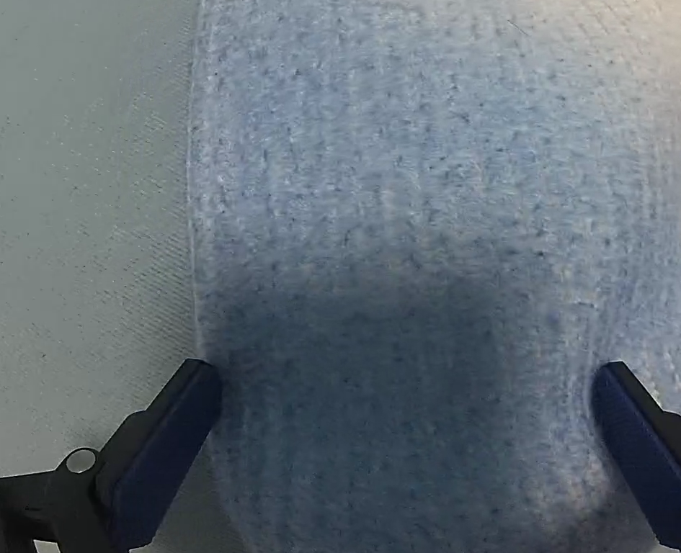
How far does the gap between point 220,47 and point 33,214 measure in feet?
0.294

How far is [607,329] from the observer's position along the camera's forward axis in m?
0.118

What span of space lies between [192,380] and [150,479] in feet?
0.110

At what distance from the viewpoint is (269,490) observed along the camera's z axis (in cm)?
11.7

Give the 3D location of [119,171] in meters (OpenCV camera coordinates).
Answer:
(-0.077, -0.033, 0.135)

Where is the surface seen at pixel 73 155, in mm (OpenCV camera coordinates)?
(-98, -40, 135)

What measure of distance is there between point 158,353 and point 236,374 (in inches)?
1.07

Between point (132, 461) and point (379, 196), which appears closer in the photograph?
point (132, 461)

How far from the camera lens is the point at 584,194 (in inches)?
4.80

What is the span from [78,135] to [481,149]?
0.139 metres

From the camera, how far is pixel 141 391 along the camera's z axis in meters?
0.128

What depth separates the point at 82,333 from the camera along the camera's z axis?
5.09 inches

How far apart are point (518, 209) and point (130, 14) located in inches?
6.35

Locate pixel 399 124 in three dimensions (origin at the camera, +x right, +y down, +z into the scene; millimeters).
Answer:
(17, -45, 126)

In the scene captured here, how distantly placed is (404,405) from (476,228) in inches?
2.14

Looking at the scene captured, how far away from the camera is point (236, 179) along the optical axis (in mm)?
128

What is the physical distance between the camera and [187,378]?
112 mm

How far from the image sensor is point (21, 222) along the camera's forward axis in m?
0.131

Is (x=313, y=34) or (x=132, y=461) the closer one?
(x=132, y=461)

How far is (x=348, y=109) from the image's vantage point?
0.126m
